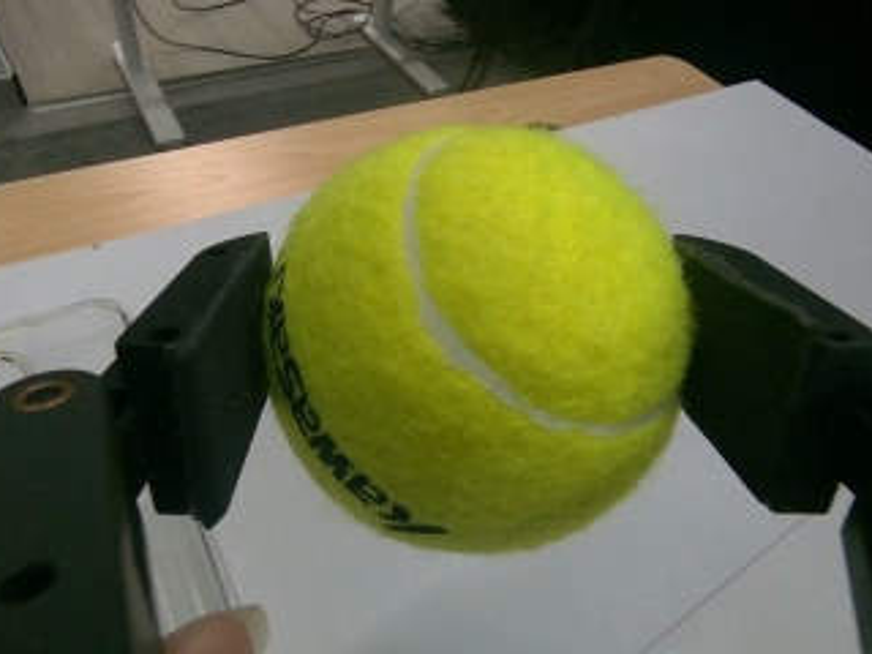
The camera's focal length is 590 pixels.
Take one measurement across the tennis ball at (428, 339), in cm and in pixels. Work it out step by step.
True size ≈ 6.7 cm
Opposite edges: (265, 339), (690, 339)
Size in pixels = 690 - 265 = 425 px
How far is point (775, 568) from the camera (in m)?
0.253
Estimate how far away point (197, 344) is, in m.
0.078
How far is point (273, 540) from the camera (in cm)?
23.0
